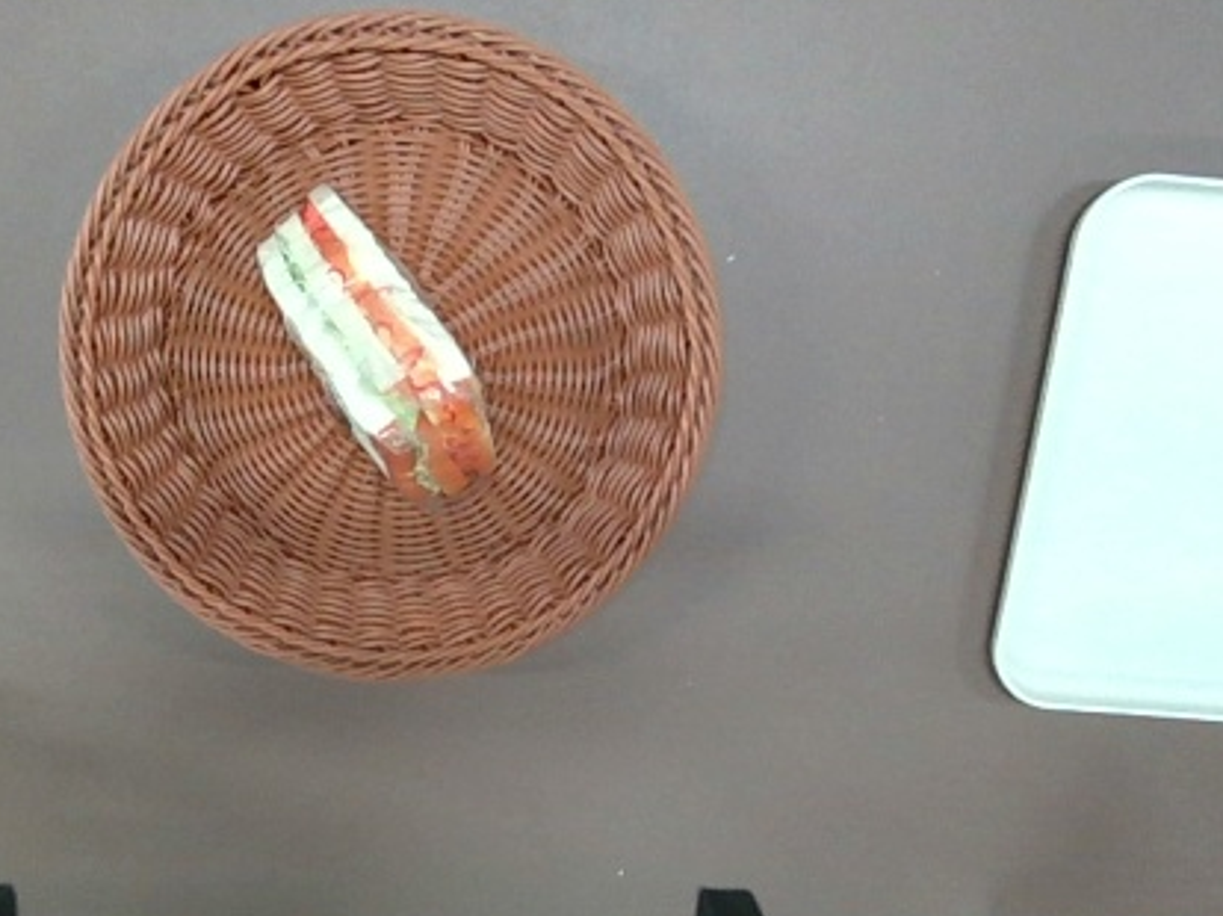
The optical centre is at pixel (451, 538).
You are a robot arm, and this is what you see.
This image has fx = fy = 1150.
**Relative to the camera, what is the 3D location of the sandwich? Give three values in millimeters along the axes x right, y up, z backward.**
[-29, 75, -450]

